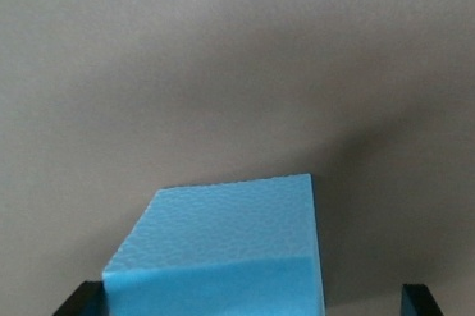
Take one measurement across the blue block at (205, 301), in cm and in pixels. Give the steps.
Real span ≈ 5.5 cm
Edge pixels: (111, 311), (321, 290)
Span in pixels = √((321 - 111)² + (311 - 290)²) = 211 px
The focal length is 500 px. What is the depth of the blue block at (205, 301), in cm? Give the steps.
Depth = focal length · real span / span in pixels = 500 · 5.5 / 211 = 13.0 cm
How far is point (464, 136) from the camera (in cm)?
17.3
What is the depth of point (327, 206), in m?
0.182
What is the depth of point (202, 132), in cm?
17.5
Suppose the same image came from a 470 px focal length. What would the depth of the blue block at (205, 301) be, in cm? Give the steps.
Depth = focal length · real span / span in pixels = 470 · 5.5 / 211 = 12.3 cm
